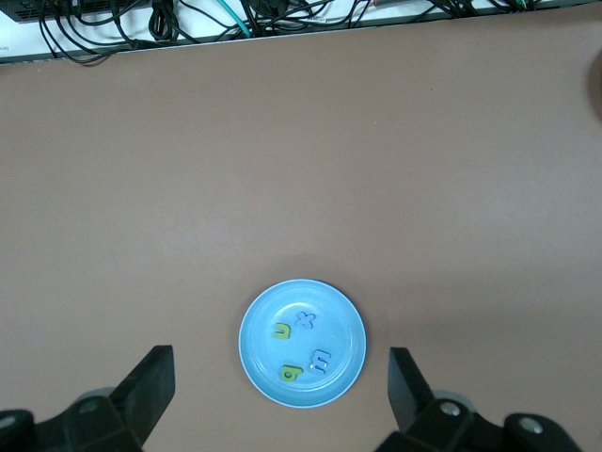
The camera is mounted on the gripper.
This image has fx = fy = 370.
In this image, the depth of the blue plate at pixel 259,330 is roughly 59.0 cm.
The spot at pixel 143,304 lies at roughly 61.0 cm from the camera.
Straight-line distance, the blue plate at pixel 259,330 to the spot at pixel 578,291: 51.3 cm.
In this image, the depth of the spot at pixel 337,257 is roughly 59.8 cm.
